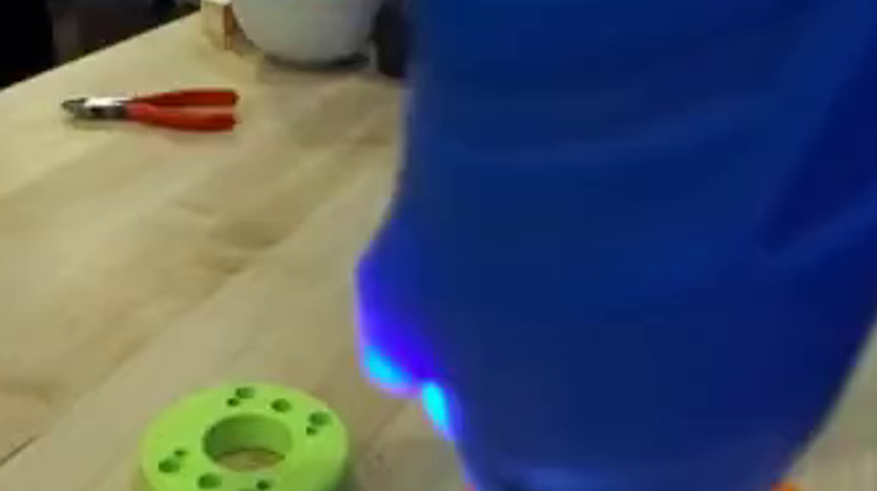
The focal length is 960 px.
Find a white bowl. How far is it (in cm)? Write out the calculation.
Pixel: (313, 30)
Endpoints: (233, 6), (379, 6)
Apparent size = 379 - 233 = 146 px
Physical size ≈ 12.4 cm
Distance = focal length · physical size / apparent size = 960 · 12.4 / 146 = 81.5 cm
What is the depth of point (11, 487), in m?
0.409
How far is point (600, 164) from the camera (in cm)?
6.6
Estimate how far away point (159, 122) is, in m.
0.735
